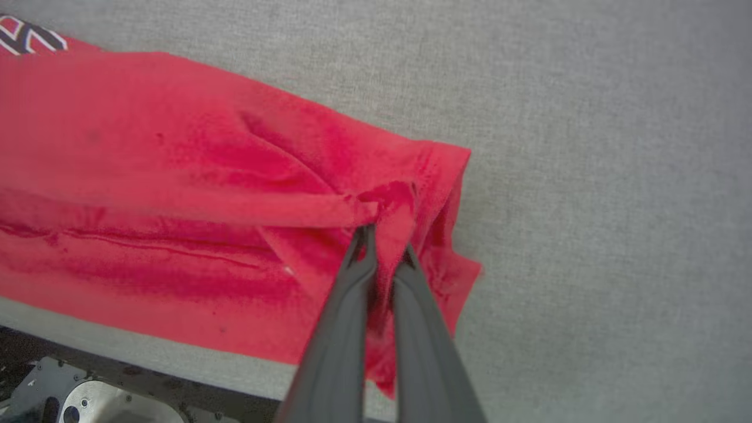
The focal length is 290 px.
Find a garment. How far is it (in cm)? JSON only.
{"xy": [194, 184], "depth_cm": 12.9}
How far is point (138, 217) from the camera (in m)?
0.14
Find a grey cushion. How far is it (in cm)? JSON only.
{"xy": [588, 90], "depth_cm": 15.1}
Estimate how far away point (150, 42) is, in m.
0.15
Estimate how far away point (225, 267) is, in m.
0.14
